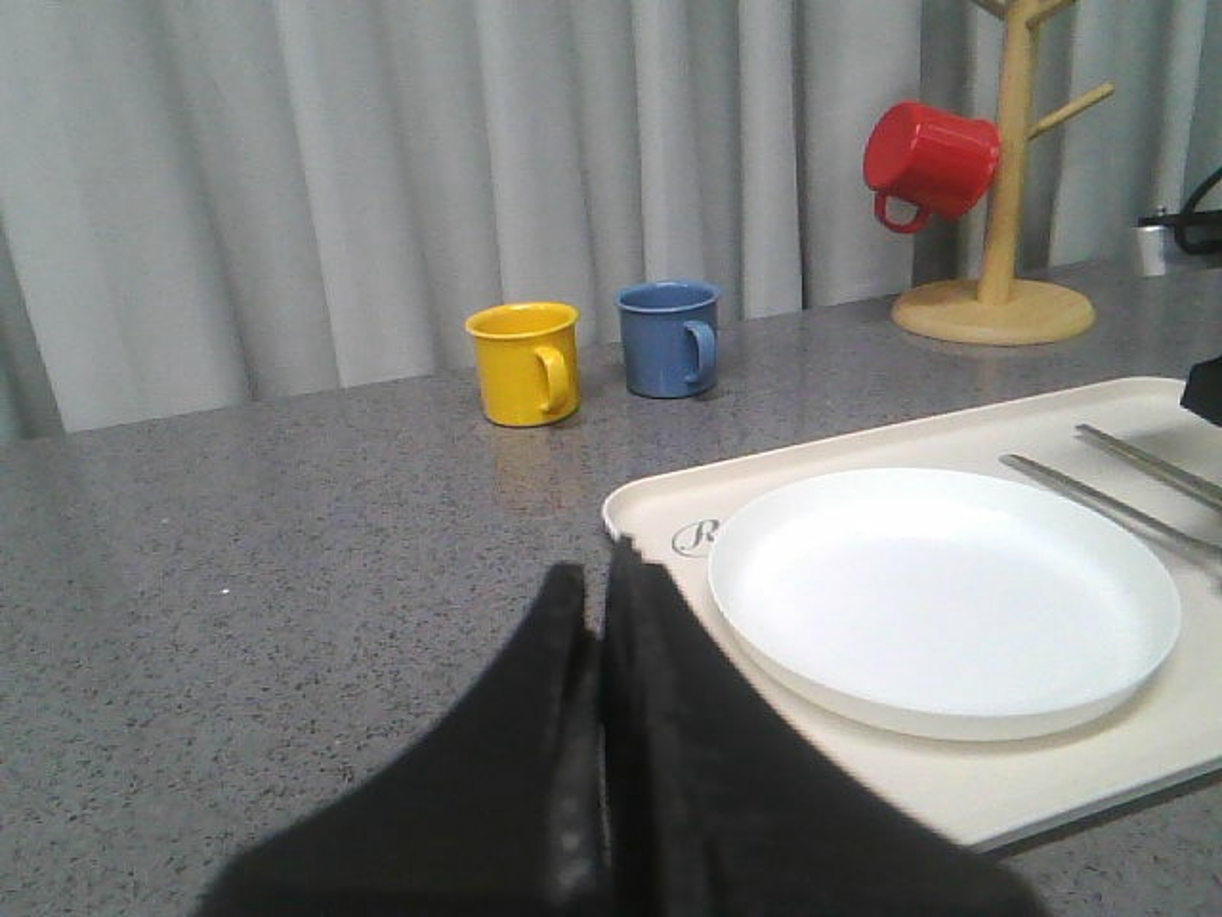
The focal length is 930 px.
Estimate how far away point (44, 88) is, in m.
0.62
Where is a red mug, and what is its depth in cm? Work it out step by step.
Location: (930, 157)
Edge pixels: (865, 155), (985, 188)
Apparent size = √((985 − 865)² + (188 − 155)²) = 124 px
Actual size ≈ 9.2 cm
Distance = focal length × actual size ÷ apparent size = 930 × 9.2 ÷ 124 = 69.0 cm
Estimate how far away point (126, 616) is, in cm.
45.7
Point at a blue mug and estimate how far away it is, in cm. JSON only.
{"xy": [669, 316], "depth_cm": 63.4}
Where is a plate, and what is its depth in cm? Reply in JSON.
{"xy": [930, 602], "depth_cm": 40.4}
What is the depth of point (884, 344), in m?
0.73
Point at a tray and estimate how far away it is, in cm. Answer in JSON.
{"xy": [990, 793], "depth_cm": 30.8}
